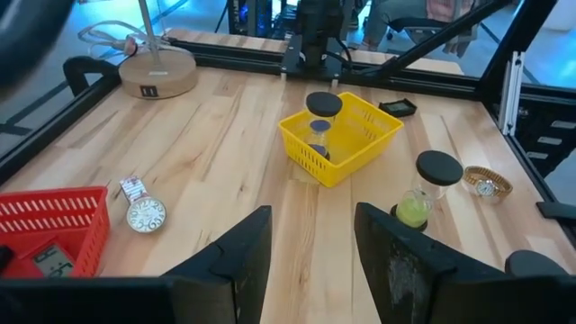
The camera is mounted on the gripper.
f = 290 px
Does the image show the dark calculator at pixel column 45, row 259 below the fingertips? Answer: Yes.
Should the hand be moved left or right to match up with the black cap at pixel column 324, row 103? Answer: To bring the tool in line with the black cap at pixel column 324, row 103, nudge it right.
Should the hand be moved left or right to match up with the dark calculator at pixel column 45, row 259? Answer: To bring the tool in line with the dark calculator at pixel column 45, row 259, nudge it left.
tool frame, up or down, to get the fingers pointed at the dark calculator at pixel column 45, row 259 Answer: For pointing at the dark calculator at pixel column 45, row 259, the required vertical shift in the gripper frame is down.
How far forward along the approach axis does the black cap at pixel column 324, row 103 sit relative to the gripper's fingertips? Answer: To be level with the black cap at pixel column 324, row 103, the gripper must still advance 274 mm.
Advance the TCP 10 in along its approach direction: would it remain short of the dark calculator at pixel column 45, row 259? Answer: no
